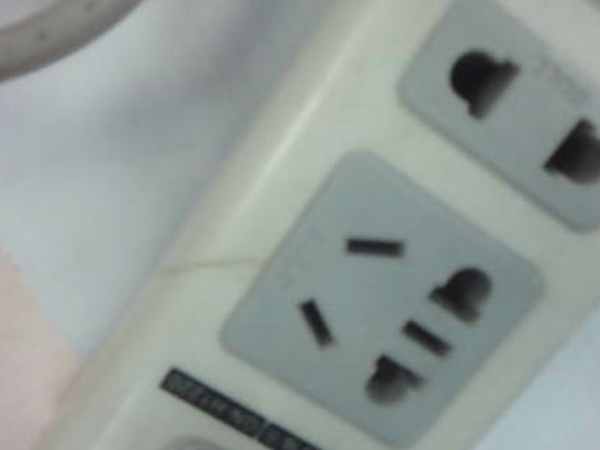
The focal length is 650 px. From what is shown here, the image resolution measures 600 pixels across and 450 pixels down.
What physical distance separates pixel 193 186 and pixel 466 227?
0.054 meters

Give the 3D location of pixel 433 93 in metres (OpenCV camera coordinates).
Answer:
(0.017, -0.016, 0.081)

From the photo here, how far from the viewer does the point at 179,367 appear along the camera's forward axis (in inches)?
3.60

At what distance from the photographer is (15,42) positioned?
0.090 m

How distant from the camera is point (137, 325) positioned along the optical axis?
0.093 m

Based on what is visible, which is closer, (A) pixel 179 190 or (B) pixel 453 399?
(B) pixel 453 399

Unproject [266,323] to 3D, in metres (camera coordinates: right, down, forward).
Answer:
(-0.005, 0.014, 0.090)

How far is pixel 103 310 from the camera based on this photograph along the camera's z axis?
0.417ft

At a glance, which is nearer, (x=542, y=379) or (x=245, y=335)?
(x=245, y=335)

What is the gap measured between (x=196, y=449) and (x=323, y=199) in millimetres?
42

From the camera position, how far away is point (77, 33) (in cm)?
9.1

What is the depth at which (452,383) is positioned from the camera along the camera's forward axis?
94mm

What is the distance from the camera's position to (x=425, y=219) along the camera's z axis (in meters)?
0.086

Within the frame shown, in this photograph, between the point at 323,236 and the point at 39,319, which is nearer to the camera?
the point at 323,236

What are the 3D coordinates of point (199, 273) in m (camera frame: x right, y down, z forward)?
(-0.014, 0.007, 0.088)

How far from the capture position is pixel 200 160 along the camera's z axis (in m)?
0.119

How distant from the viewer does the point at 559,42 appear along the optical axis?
8.0 cm

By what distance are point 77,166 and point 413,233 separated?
0.065 metres

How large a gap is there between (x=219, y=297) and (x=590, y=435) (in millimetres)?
95

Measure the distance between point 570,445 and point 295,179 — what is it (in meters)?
0.096
